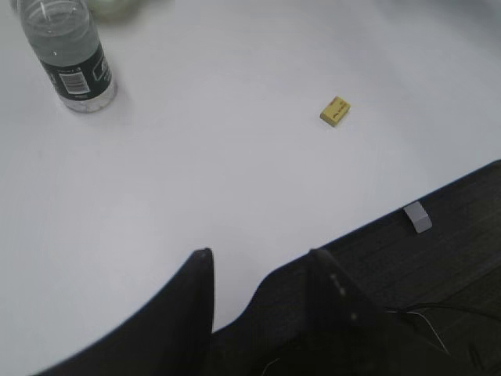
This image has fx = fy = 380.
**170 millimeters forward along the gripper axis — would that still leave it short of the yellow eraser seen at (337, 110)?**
Yep

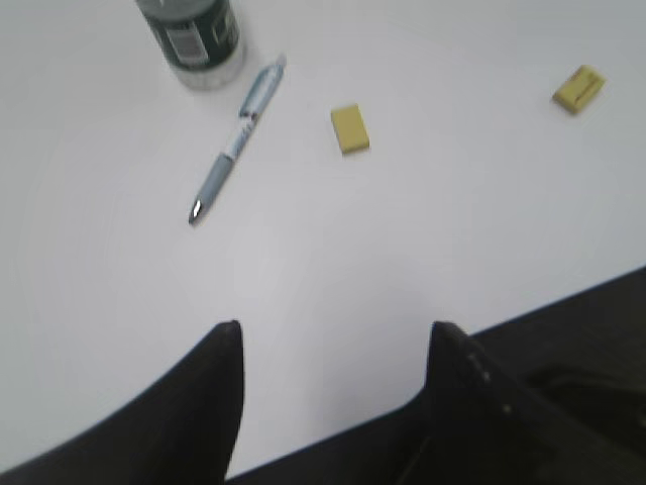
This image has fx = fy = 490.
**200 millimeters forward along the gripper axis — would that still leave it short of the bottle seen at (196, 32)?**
Yep

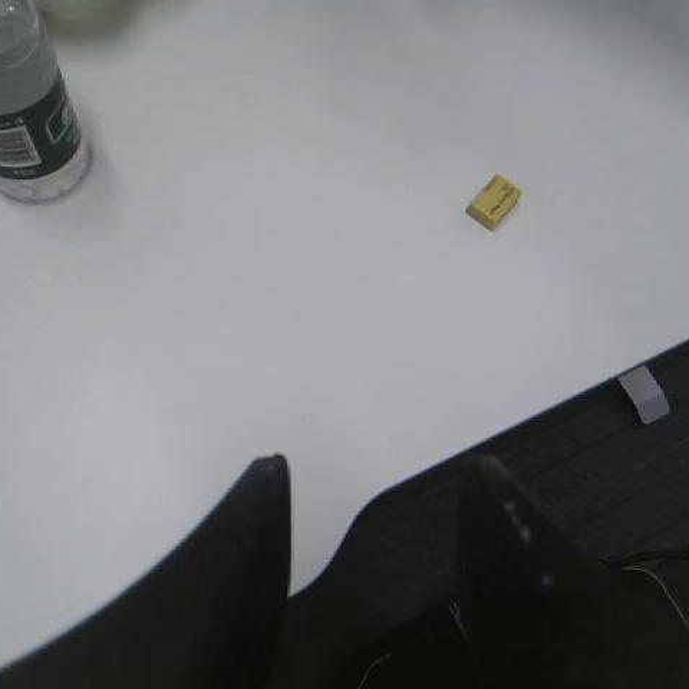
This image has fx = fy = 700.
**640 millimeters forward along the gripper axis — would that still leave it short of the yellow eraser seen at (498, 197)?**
Nope

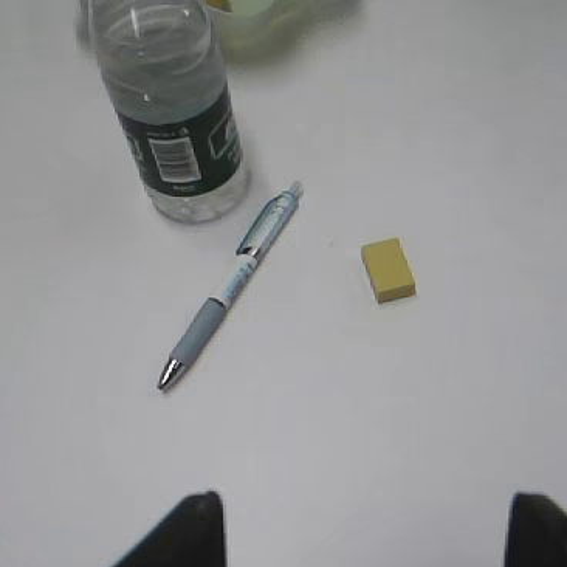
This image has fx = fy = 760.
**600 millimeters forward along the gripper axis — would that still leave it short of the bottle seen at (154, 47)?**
Nope

